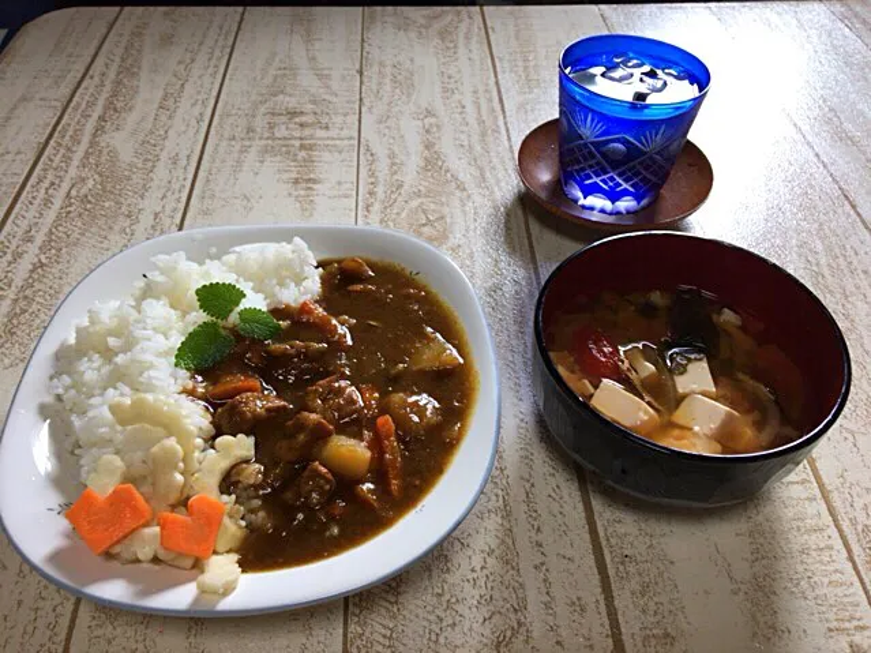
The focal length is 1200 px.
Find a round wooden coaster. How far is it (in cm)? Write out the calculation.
Position in the image: (650, 217)
Edge pixels: (520, 172), (706, 198)
Size in pixels = sqrt((706 - 520)^2 + (198 - 172)^2) = 188 px
Physical size: about 11.2 cm
Depth = focal length * physical size / size in pixels = 1200 * 11.2 / 188 = 71.5 cm
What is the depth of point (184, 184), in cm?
73.2
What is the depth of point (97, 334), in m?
0.573
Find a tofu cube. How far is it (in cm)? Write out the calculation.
Position in the image: (706, 416)
Edge pixels: (675, 411), (738, 424)
Size in pixels = sqrt((738 - 675)^2 + (424 - 411)^2) = 64 px
Physical size: about 2.8 cm
Depth = focal length * physical size / size in pixels = 1200 * 2.8 / 64 = 52.5 cm
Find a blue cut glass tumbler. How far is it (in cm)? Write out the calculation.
Position in the image: (624, 119)
Edge pixels: (597, 211), (648, 38)
Size in pixels = sqrt((648 - 597)^2 + (211 - 38)^2) = 180 px
Physical size: about 10.0 cm
Depth = focal length * physical size / size in pixels = 1200 * 10.0 / 180 = 66.7 cm
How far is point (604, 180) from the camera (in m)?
0.677
